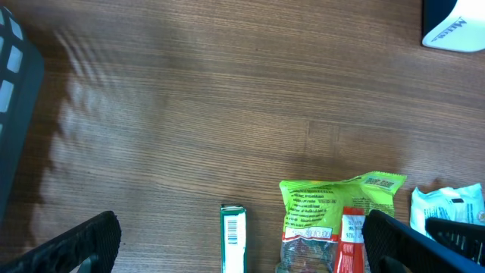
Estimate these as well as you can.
For the shortest reach from an image edge to the packet at x=449, y=204, should the arm enter from the right or left edge?
right
Would a sideways shift to the camera's left take the gripper toward or away from the packet at x=449, y=204?
away from
